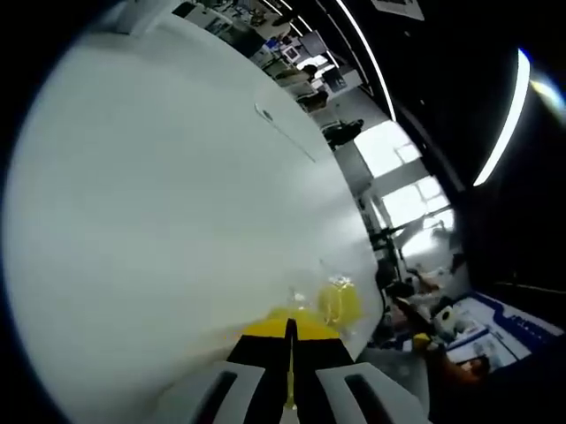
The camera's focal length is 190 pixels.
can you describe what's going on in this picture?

a gripper is reaching over a big white table, with something yellow right at its fingers and another yellow item with clear, shiny bits beside it. a thin, spoon-like thing lies further away on the table. behind it is a busy indoor workspace with people, bright windows and strip lights.

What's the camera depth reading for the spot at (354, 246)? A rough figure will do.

58 centimetres

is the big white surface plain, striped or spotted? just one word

plain

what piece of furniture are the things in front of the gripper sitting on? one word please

table

